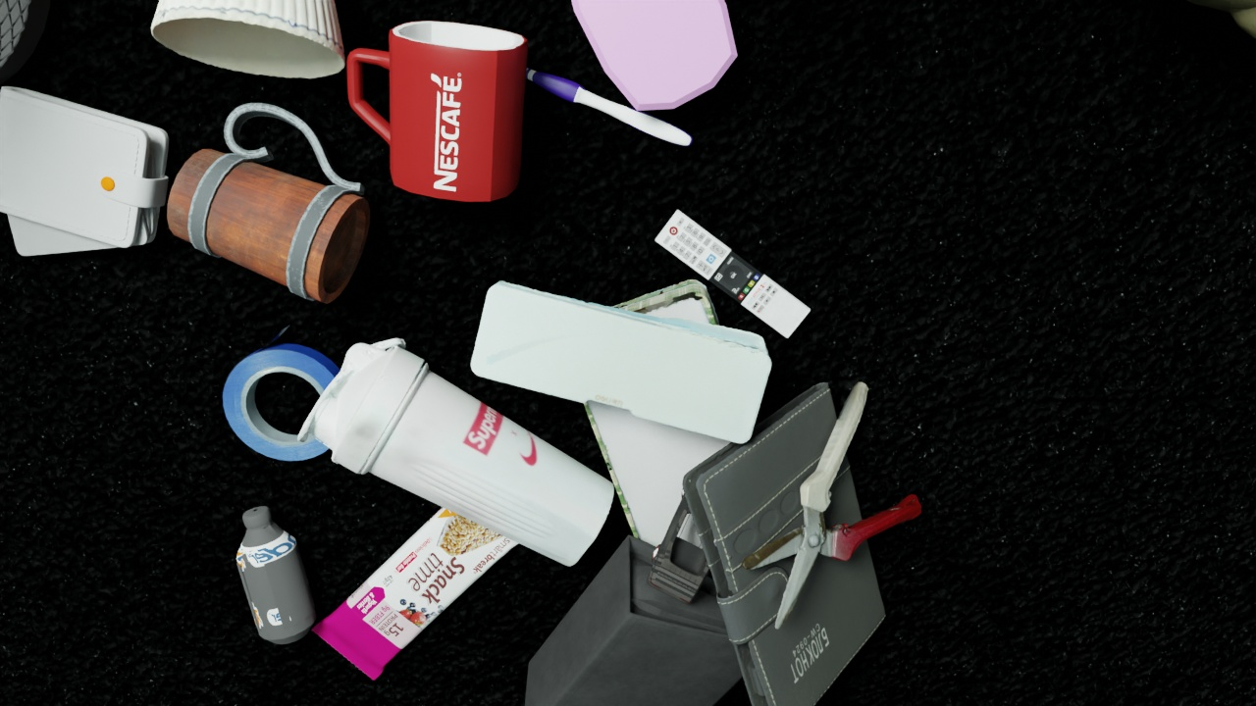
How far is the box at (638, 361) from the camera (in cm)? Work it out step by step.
Edge pixels: (479, 322), (763, 394)
Physical size ~ 20.0 cm
Apparent size = sqrt((763 - 479)**2 + (394 - 322)**2) = 293 px
Focal length ~ 900 px
Depth = focal length * physical size / apparent size = 900 * 20.0 / 293 = 61.4 cm
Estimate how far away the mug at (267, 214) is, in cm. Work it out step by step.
Edge pixels: (177, 172), (360, 255)
Physical size ~ 14.0 cm
Apparent size = sqrt((360 - 177)**2 + (255 - 172)**2) = 201 px
Depth = focal length * physical size / apparent size = 900 * 14.0 / 201 = 62.7 cm
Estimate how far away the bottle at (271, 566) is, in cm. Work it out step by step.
Edge pixels: (253, 507), (292, 643)
Physical size ~ 11.2 cm
Apparent size = sqrt((292 - 253)**2 + (643 - 507)**2) = 141 px
Depth = focal length * physical size / apparent size = 900 * 11.2 / 141 = 71.5 cm
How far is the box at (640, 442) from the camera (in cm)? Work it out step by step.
Edge pixels: (640, 295), (660, 542)
Physical size ~ 18.7 cm
Apparent size = sqrt((660 - 640)**2 + (542 - 295)**2) = 248 px
Depth = focal length * physical size / apparent size = 900 * 18.7 / 248 = 67.9 cm
